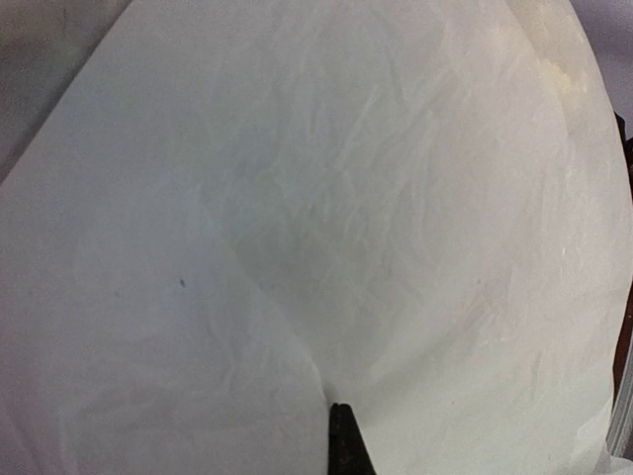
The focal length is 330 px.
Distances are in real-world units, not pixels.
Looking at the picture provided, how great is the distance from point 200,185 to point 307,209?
3.0 centimetres

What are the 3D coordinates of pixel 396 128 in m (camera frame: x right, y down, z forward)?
(0.023, -0.038, 0.099)

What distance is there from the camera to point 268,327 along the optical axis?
0.299ft

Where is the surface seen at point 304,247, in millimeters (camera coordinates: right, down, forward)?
(-6, 0, 93)

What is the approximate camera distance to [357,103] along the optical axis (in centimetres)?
9.4

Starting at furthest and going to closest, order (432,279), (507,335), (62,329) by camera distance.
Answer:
(507,335), (432,279), (62,329)

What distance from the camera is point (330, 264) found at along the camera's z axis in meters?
0.095

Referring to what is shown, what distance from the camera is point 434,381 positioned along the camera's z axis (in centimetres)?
11.0

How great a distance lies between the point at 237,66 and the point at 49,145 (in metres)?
0.059

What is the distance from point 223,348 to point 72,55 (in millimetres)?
98

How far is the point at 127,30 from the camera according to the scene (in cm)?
7.1

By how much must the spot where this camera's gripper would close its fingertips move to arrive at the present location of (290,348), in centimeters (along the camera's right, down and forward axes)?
(-1.1, -2.4, 0.0)

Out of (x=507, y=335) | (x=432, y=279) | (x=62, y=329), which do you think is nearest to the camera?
(x=62, y=329)

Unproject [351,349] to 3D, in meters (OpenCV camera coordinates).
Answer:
(0.008, 0.031, 0.099)

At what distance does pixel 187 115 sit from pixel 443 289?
0.098 metres

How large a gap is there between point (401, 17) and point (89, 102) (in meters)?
0.106

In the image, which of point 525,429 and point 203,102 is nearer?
point 203,102

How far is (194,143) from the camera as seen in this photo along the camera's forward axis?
0.083m

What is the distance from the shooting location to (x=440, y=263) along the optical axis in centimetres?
10.8

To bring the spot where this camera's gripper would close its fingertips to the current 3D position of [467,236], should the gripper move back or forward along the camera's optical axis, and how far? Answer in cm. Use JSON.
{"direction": "forward", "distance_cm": 2.0}

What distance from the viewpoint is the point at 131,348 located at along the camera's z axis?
0.078 metres

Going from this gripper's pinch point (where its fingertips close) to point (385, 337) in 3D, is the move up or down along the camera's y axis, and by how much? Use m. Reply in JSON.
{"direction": "up", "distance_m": 0.024}

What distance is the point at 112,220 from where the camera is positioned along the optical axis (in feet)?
0.247

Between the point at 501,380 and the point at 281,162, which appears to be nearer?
the point at 281,162

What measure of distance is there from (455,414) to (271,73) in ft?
0.449

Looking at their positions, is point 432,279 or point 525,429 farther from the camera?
point 525,429

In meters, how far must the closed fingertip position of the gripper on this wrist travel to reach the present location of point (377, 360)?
0.025
